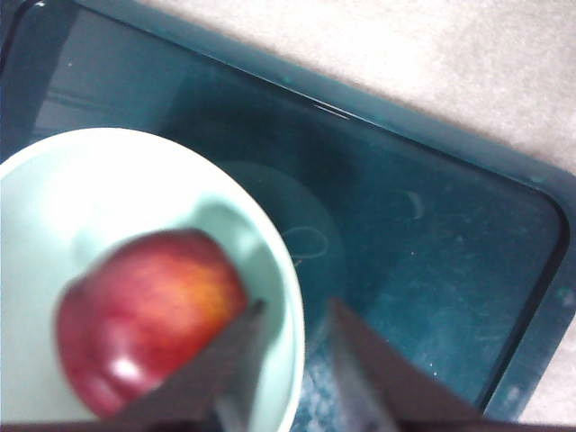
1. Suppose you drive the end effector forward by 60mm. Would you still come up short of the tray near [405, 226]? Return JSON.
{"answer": false}
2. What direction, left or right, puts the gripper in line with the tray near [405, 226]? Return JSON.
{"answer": "right"}
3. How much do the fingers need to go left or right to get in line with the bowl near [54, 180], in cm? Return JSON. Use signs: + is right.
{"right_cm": -7}
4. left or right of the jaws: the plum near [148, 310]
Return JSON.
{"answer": "left"}
